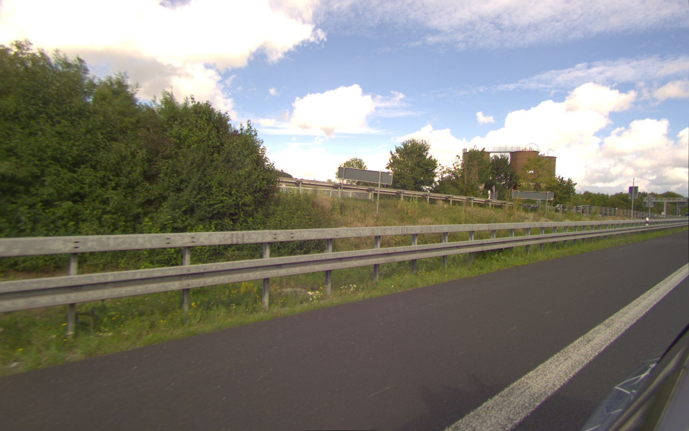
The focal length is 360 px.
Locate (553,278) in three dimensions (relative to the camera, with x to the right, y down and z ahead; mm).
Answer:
(4853, 1478, 8111)

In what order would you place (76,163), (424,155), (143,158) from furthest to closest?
(424,155) > (143,158) > (76,163)

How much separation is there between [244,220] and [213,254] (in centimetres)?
117

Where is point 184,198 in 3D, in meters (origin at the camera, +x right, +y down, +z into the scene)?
(-3.59, -0.30, 8.25)

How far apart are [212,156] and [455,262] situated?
7447mm

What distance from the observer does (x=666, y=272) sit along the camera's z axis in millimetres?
9012

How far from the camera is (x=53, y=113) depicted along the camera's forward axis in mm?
7026

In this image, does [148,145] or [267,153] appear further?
[267,153]

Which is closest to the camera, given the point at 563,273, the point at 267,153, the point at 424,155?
the point at 563,273

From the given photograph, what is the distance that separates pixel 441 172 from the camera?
4567 cm

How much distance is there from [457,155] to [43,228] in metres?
48.8

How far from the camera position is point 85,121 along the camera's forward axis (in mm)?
7254

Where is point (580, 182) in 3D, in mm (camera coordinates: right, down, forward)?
(46400, -5406, 68757)

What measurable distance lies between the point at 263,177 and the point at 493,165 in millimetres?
46387

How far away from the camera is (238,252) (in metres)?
8.90

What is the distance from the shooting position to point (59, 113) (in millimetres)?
7159

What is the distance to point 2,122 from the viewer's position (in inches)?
249

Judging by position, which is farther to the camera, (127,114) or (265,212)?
(265,212)

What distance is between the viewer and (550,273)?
8768mm

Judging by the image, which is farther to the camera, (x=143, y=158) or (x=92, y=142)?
(x=143, y=158)

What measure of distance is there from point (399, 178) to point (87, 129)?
35851mm

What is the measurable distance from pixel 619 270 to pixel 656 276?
2.94 feet

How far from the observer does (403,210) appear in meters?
16.3
